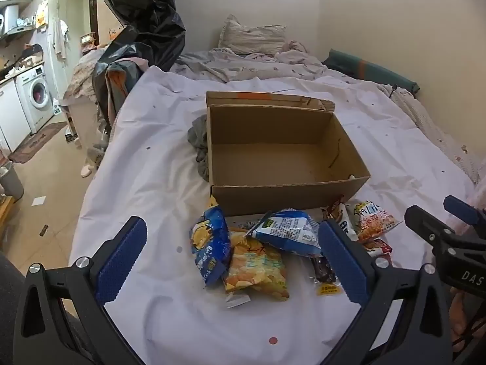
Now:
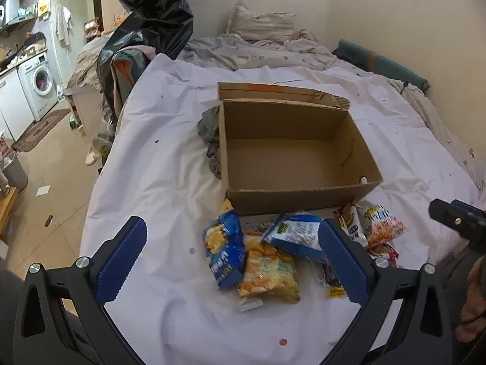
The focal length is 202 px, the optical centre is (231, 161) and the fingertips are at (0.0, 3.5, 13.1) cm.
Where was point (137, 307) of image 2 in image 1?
[122, 303]
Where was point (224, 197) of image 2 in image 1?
[210, 194]
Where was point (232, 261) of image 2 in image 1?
[216, 255]
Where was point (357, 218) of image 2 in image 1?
[346, 215]
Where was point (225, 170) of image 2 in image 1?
[210, 168]
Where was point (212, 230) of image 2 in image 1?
[197, 226]
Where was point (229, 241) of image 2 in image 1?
[214, 236]
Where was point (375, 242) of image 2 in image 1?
[366, 237]
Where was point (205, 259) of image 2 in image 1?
[191, 256]
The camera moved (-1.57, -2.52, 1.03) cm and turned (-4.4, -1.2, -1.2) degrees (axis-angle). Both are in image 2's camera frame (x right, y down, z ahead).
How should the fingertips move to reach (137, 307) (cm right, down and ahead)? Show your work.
Match in image 1: (122, 303)
Lens distortion: too large to triangulate
Depth ≈ 19.5 cm
Right of the camera ≈ -12.6 cm
Down from the camera ≈ 19.6 cm
From the fingertips = (right, down, depth) - fingertips = (-12.6, 19.6, 19.5) - (0.0, 3.5, 13.1) = (-12.6, 16.1, 6.4) cm
Is that point where the fingertips would close? no
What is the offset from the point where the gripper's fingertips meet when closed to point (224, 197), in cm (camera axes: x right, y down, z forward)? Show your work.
Match in image 1: (210, 194)
Lens distortion: small
With the camera's turn undone = (210, 194) rotated by (4.4, 1.2, 1.2) degrees = (214, 178)
Parallax in y = 178 - 197 = -19 px
Pixels from centre = 178 - 161 = 17 px
Depth = (focal length * move down - pixels from centre * move ahead) / parallax = (202 * (-2.52) - 17 * 1.03) / (-19) = (-509.04 - 17.51) / (-19) = -526.55 / (-19) = 27.7 cm
Right of the camera = (x - centre x) * depth / focal length = (224 - 231) * 27.7 / 202 = -1.0 cm
Down from the camera = (y - centre y) * depth / focal length = (197 - 161) * 27.7 / 202 = 4.9 cm
From the fingertips = (right, down, depth) - fingertips = (-1.0, 4.9, 27.7) - (0.0, 3.5, 13.1) = (-1.0, 1.4, 14.6) cm
Is that point where the fingertips would close? no
